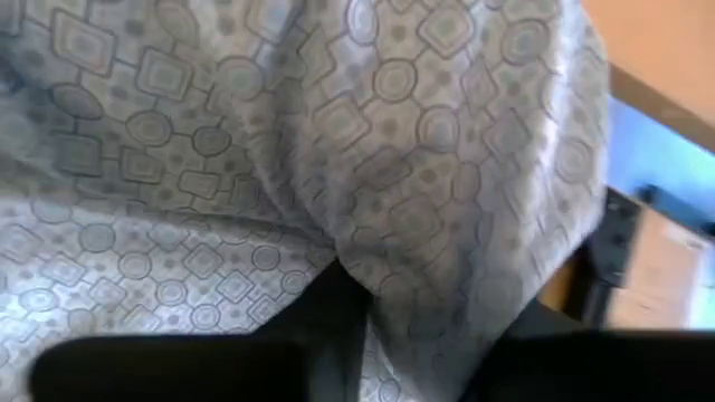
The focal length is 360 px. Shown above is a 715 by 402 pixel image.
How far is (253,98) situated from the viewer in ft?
0.34

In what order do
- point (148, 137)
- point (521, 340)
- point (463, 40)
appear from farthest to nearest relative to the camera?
point (148, 137)
point (463, 40)
point (521, 340)

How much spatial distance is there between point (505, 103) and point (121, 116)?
0.366 ft

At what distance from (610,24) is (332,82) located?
27.1cm

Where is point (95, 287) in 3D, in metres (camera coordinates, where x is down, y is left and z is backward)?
(0.032, 0.098, -0.133)

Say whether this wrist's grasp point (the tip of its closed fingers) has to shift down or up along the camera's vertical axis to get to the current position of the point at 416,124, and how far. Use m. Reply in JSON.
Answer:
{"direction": "up", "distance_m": 0.036}

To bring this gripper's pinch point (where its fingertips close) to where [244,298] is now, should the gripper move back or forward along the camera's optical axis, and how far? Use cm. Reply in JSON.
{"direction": "forward", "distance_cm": 3.1}

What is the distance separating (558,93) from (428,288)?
0.165 ft

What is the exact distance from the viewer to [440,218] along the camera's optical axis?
0.09 meters

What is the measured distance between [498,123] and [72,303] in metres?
0.16

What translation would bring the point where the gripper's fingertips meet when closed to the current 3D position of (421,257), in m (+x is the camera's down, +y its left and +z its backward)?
(-0.006, -0.004, 0.024)

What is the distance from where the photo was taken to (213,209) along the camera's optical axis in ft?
0.44

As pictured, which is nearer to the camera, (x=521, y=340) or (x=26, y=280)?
(x=521, y=340)

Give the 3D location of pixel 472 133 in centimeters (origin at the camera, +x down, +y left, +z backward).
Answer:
(-1.6, -2.6, -8.2)

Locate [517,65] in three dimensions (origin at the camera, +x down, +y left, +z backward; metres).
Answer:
(-0.029, -0.034, -0.077)

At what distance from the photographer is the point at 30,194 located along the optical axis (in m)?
0.12

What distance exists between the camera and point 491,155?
0.261ft

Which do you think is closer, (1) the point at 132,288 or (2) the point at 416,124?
(2) the point at 416,124

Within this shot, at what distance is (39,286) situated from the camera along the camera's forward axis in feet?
0.43

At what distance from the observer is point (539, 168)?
0.246ft

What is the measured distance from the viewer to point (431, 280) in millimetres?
84

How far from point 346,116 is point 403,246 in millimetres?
34

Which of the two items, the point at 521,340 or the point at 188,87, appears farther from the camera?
the point at 188,87

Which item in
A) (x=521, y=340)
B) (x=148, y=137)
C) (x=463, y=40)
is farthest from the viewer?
(x=148, y=137)

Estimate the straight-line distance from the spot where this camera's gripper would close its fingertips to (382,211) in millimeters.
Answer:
27

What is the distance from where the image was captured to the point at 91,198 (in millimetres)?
129

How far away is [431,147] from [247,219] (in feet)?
0.27
